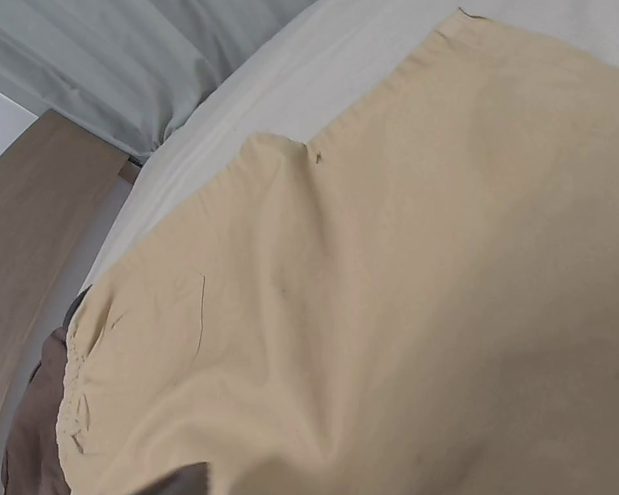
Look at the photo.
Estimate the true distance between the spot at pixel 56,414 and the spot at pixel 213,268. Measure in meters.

0.358 meters

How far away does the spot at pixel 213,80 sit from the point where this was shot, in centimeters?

111.9 centimeters

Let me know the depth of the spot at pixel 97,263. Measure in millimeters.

883 millimeters

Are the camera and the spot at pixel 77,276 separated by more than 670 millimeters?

Yes

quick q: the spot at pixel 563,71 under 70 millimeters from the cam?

No

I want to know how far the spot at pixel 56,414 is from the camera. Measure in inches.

13.6 inches

